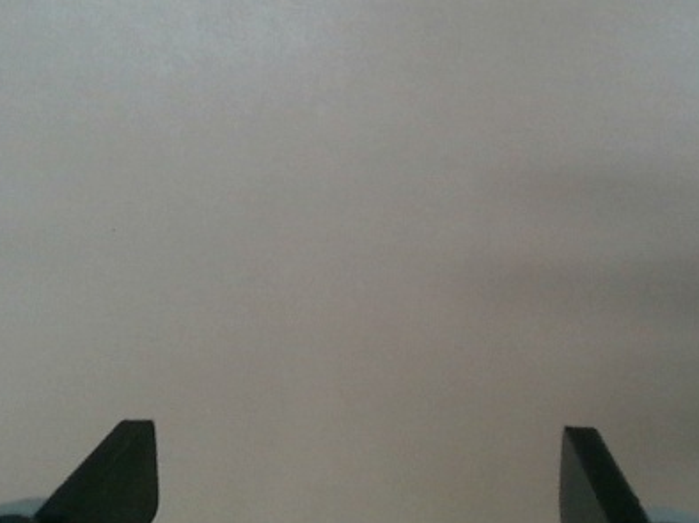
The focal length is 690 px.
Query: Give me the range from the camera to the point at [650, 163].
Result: Approximately 594 mm
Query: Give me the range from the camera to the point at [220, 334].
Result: Approximately 668 mm
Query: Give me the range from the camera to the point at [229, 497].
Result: Approximately 707 mm
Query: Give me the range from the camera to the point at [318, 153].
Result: Approximately 619 mm
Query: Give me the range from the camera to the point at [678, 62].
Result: Approximately 572 mm
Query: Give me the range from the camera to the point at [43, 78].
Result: Approximately 625 mm
